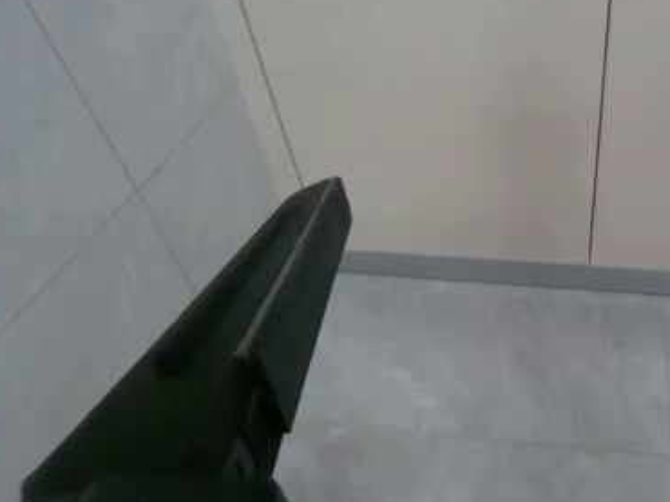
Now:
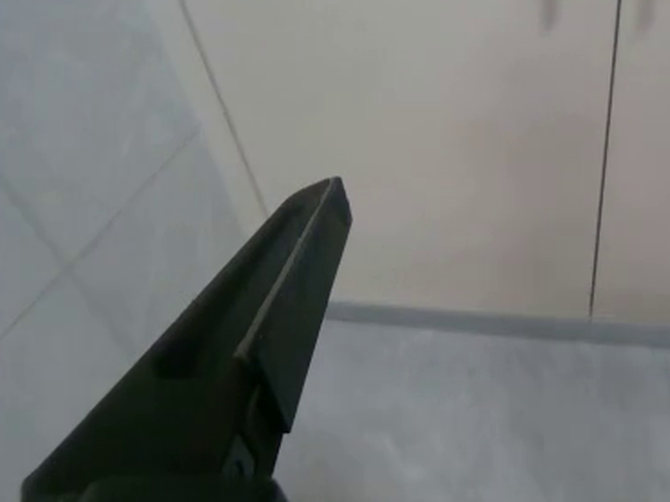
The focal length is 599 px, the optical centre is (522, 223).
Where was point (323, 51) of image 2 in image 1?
[352, 8]
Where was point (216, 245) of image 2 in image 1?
[252, 189]
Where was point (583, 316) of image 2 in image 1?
[583, 262]
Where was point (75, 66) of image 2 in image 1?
[143, 15]
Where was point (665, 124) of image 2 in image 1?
[654, 73]
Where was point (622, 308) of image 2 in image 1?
[618, 254]
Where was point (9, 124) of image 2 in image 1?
[95, 59]
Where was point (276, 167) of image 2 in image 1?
[306, 118]
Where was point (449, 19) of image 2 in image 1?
out of view
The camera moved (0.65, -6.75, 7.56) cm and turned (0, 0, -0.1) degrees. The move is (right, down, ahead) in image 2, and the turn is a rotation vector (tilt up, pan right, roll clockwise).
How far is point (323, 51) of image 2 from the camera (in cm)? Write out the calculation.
Match in image 1: (352, 8)
Lens distortion: small
Corrected for the turn = (352, 8) rotated by (0, 0, 0.1) degrees = (352, 8)
Disparity in y = 8 - 51 = -43 px
Pixels from centre = 8 - 223 = -215 px
Depth = (focal length · move down - pixels from centre · move ahead) / disparity = (599 · (-6.75) - (-215) · 7.56) / (-43) = (-4043.25 - (-1625.4)) / (-43) = -2417.85 / (-43) = 56.2 cm
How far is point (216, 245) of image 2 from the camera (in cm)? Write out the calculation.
Match in image 1: (252, 189)
Lens distortion: small
Corrected for the turn = (252, 189) rotated by (0, 0, 0.1) degrees = (252, 189)
Disparity in y = 189 - 245 = -56 px
Pixels from centre = 189 - 223 = -34 px
Depth = (focal length · move down - pixels from centre · move ahead) / disparity = (599 · (-6.75) - (-34) · 7.56) / (-56) = (-4043.25 - (-257.04)) / (-56) = -3786.21 / (-56) = 67.6 cm
